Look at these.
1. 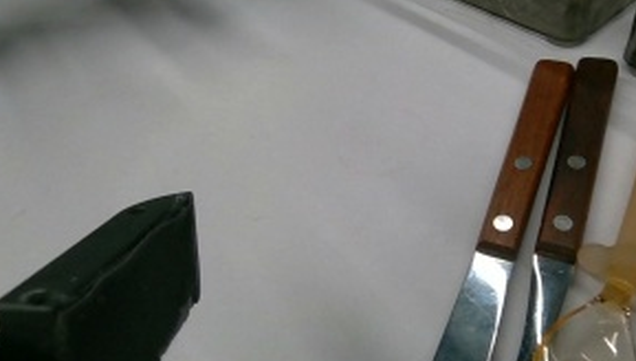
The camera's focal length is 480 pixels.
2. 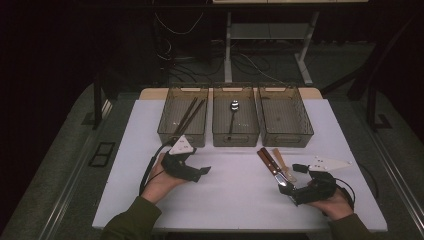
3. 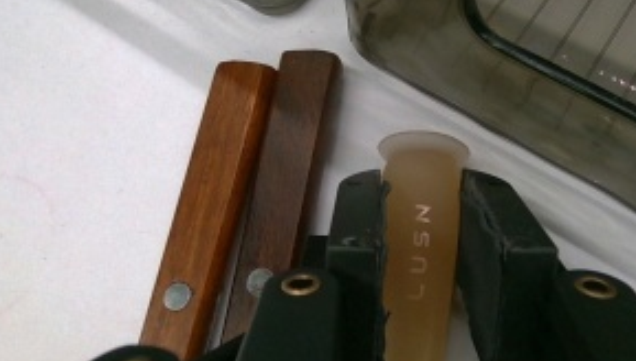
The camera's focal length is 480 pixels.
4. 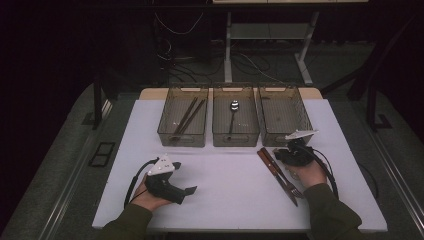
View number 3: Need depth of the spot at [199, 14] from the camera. The distance between the lens and the spot at [199, 14] is 14.7cm.
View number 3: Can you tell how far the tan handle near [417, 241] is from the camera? The depth of the tan handle near [417, 241] is 7.8cm.
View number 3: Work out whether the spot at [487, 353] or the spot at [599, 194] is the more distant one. Of the spot at [487, 353] and the spot at [599, 194], the one sitting further away is the spot at [599, 194].
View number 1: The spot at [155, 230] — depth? From the lens, the spot at [155, 230] is about 7.6cm away.
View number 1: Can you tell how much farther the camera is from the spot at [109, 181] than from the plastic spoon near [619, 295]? Relative to the plastic spoon near [619, 295], the spot at [109, 181] is further back by 10.1cm.
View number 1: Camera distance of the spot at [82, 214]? The camera sees the spot at [82, 214] at a depth of 21.6cm.
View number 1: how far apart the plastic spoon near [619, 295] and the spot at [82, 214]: The estimated distance from the spot at [82, 214] to the plastic spoon near [619, 295] is 20.6cm.
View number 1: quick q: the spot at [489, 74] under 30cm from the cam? Yes
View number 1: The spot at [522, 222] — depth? Seen from the camera, the spot at [522, 222] lies at a depth of 14.8cm.
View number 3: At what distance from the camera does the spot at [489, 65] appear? The camera's distance to the spot at [489, 65] comes out to 9.6cm.
